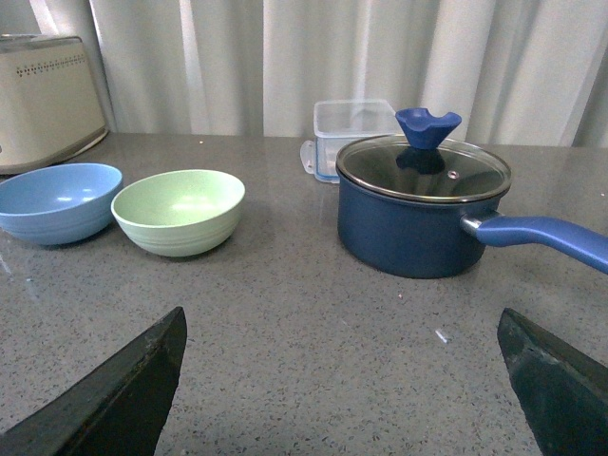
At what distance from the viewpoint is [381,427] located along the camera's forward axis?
0.781 ft

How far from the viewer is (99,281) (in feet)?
1.191

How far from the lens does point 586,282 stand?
36.2 centimetres

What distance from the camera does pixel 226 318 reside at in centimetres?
32.1

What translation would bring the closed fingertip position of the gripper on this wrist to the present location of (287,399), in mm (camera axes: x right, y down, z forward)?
(-19, 91, 155)

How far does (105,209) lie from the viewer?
406 millimetres

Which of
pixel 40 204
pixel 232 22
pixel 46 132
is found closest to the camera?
pixel 40 204

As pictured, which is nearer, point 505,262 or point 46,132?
point 505,262

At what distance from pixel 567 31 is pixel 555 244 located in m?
0.557

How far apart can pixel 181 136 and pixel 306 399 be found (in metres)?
0.638

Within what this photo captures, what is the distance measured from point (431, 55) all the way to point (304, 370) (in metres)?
0.614

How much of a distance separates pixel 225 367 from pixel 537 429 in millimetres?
228

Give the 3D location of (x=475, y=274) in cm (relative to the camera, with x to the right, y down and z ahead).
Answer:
(16.9, 4.1, 37.3)

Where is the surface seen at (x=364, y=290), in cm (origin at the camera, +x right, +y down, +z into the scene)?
(5.6, 5.4, 35.3)

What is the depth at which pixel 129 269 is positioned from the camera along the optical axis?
1.248 feet

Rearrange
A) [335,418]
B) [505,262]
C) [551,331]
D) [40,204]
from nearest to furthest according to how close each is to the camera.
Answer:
[335,418], [551,331], [505,262], [40,204]

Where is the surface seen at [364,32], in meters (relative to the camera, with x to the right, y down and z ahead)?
(0.103, -0.345, 0.649)

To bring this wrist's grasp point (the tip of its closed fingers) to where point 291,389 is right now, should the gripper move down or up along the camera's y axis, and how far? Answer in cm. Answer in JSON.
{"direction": "down", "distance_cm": 8.7}

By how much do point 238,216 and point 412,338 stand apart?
21.2cm

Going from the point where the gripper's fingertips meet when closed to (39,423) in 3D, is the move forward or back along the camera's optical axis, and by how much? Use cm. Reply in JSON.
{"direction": "back", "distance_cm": 3.9}

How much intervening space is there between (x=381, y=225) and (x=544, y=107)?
1.799 ft

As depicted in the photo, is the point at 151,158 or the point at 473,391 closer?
the point at 473,391

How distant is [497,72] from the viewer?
0.671m

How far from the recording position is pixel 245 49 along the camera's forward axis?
70.7 cm

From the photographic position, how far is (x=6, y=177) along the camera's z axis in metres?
0.576

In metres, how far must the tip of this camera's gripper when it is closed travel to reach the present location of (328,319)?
0.226

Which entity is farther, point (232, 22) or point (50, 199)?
point (232, 22)
